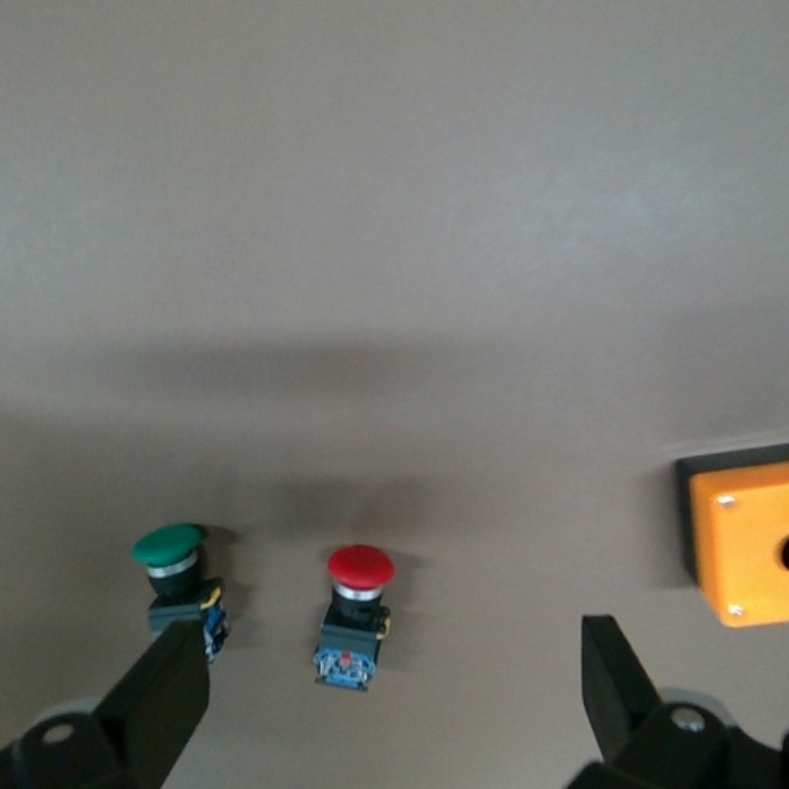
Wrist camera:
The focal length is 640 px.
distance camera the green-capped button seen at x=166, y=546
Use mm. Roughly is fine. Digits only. 360
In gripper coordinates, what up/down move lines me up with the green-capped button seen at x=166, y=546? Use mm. 48 down
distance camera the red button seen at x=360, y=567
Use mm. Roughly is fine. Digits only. 361
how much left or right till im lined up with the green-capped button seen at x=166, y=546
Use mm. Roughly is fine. 140 to the left
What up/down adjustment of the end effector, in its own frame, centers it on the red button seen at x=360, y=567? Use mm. 60 down
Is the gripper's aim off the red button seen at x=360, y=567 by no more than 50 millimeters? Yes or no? No
